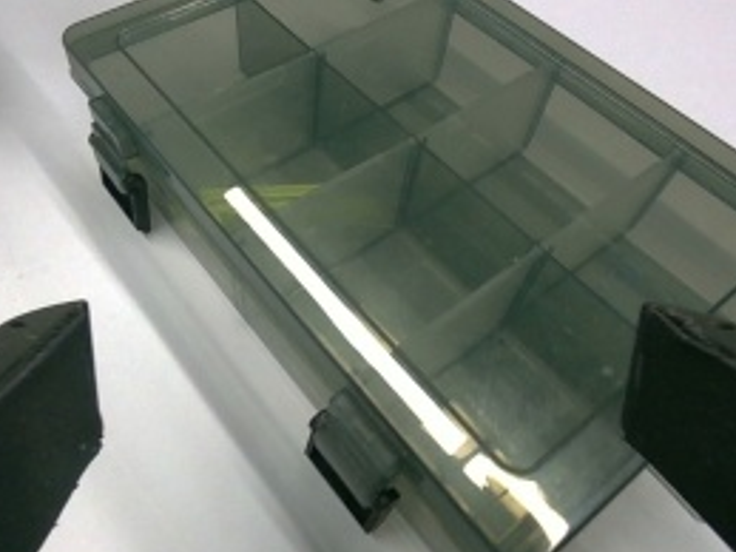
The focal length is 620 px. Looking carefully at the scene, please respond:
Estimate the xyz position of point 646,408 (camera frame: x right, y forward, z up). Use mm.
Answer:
(42, 96, -20)

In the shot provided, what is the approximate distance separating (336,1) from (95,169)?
104mm

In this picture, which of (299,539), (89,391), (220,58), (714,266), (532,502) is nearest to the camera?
(89,391)

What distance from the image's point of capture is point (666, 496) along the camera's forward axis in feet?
0.570

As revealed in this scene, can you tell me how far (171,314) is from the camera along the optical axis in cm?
18.7

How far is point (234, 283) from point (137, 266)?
0.044 m

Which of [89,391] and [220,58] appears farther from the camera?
[220,58]

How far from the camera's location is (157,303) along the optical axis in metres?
0.188

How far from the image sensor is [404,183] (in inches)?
7.59

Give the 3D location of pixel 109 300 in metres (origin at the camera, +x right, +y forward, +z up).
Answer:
(-0.082, 0.187, -0.008)

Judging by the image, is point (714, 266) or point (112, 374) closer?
point (112, 374)

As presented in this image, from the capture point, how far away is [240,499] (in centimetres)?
15.9

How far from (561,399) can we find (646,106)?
0.304 feet

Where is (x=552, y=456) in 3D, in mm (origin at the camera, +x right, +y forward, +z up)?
(37, 129, -37)

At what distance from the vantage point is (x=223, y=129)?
0.194 m

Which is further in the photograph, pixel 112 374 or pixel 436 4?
pixel 436 4

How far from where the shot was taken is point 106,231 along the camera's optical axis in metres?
0.201

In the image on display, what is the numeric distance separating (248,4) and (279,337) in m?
0.126

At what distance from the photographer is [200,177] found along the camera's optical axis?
16.1cm

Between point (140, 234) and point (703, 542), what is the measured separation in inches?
7.38

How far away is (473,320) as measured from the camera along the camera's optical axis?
16.6 centimetres

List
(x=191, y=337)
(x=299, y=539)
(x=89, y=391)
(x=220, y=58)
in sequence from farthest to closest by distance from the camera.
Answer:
1. (x=220, y=58)
2. (x=191, y=337)
3. (x=299, y=539)
4. (x=89, y=391)

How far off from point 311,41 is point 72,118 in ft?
0.326
